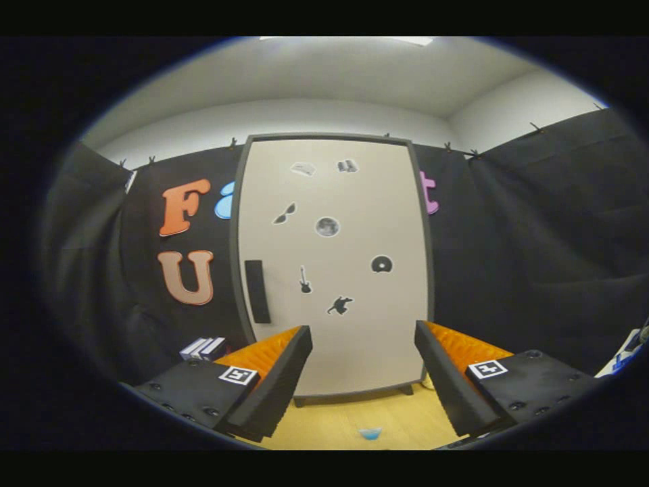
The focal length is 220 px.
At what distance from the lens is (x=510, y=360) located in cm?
5.8

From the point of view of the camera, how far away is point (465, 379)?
59 millimetres

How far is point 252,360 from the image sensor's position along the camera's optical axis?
0.096 meters

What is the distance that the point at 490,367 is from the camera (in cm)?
5.8

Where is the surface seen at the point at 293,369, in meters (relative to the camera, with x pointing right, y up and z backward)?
(-0.020, -0.077, -0.102)

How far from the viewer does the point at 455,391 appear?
57 mm

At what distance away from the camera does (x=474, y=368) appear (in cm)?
6.2

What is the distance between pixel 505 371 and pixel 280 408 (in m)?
0.100

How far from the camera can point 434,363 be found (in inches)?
3.48

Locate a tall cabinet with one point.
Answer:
(334,264)

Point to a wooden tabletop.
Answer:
(355, 415)

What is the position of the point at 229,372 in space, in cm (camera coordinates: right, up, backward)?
(-4.5, -6.2, -7.5)

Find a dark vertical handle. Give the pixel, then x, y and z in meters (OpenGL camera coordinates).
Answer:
[257, 292], at (-0.112, -0.090, -0.344)

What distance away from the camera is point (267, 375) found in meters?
0.082
